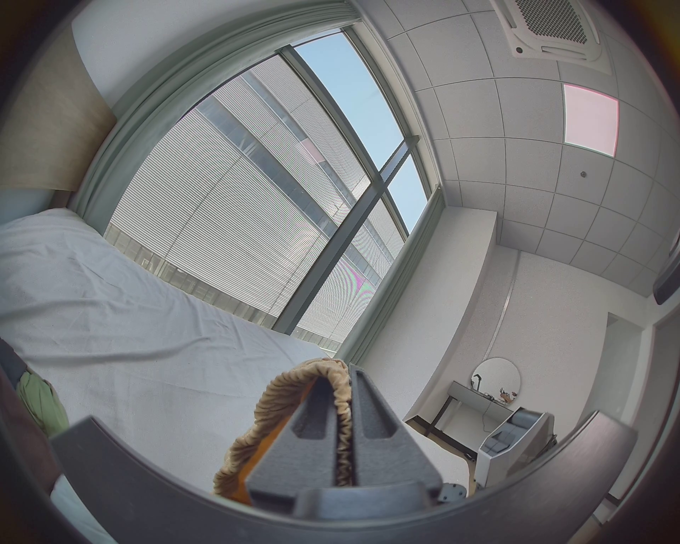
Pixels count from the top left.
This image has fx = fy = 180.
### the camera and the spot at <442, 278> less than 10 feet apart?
yes

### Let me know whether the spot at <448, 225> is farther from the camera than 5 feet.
yes

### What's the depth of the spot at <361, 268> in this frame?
6.0 feet

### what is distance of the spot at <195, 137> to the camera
2.4 feet

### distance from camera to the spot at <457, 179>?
6.7 feet

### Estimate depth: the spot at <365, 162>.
5.1 feet

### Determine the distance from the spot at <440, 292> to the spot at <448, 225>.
3.5 feet

